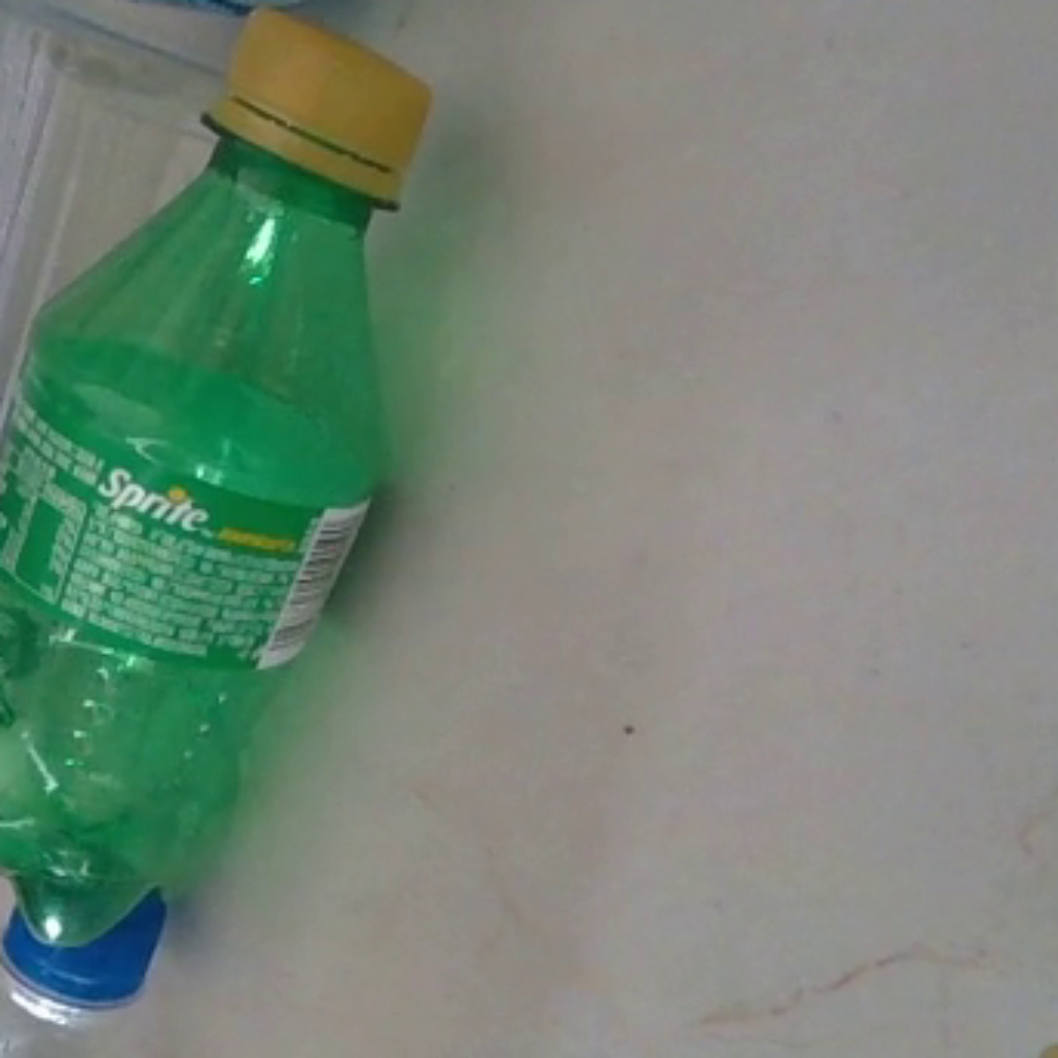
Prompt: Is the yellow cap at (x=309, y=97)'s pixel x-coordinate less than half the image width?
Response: Yes

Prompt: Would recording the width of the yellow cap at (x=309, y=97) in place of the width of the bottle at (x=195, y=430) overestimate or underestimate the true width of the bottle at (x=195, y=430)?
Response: Underestimate

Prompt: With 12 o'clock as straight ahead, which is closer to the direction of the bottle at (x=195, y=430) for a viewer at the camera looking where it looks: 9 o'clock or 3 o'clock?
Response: 9 o'clock

